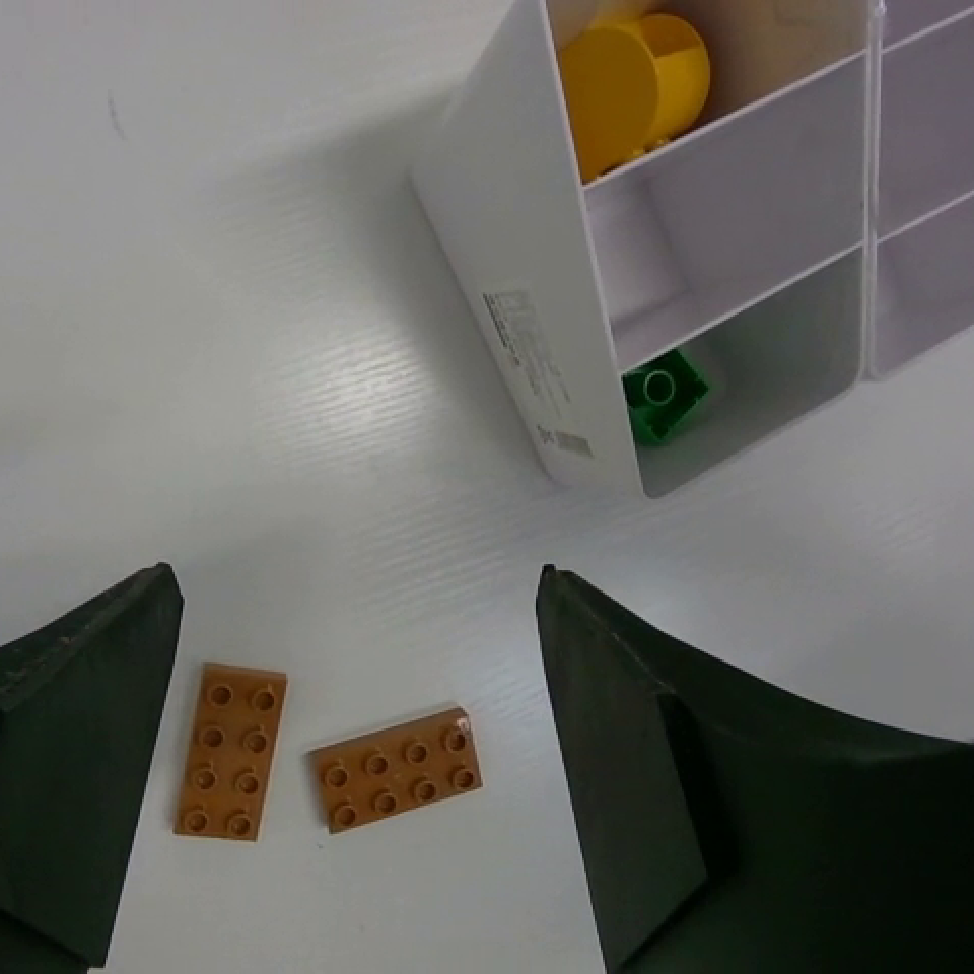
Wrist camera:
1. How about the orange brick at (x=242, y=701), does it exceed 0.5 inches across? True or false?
true
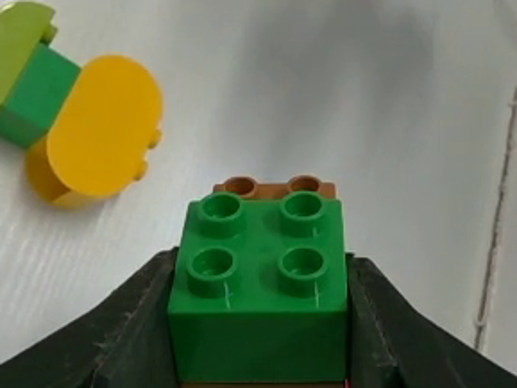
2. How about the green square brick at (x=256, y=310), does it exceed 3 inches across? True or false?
false
